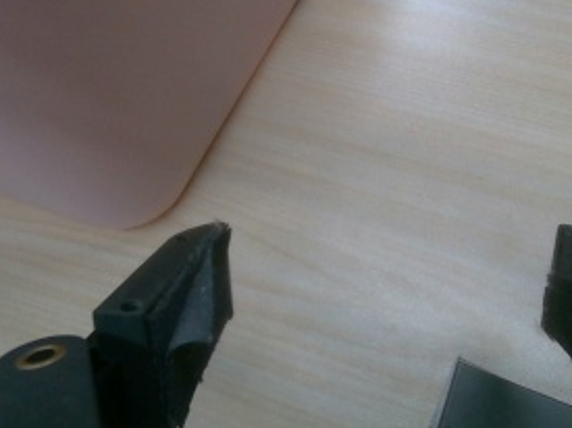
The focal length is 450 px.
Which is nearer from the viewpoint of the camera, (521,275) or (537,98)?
(521,275)

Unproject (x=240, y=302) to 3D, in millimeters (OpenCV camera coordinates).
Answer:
(-13, 27, 140)

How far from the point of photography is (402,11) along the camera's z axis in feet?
0.618

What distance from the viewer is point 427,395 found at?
0.392 feet

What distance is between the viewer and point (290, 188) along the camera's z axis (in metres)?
0.156

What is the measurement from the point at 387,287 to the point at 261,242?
4.3 cm

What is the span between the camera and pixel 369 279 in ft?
0.449

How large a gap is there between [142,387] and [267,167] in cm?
10.2

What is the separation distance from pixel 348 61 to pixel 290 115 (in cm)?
3.5

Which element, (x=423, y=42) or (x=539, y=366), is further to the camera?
(x=423, y=42)

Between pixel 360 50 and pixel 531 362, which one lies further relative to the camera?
pixel 360 50

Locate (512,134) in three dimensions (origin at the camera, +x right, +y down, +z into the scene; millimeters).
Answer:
(82, -29, 154)

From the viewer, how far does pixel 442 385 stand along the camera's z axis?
0.120 metres

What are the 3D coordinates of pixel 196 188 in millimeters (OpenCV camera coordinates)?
(-30, -9, 161)

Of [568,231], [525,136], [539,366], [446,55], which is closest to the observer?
[568,231]

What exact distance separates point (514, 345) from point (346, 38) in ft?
0.438

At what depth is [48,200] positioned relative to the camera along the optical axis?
0.505ft

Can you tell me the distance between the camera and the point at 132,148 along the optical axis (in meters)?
0.136

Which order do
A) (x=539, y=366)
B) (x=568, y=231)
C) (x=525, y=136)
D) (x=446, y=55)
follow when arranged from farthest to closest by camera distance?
1. (x=446, y=55)
2. (x=525, y=136)
3. (x=539, y=366)
4. (x=568, y=231)

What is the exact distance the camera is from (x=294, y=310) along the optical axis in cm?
13.6

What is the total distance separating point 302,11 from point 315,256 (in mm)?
113

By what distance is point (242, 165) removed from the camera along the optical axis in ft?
0.534

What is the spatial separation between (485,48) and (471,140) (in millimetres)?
47
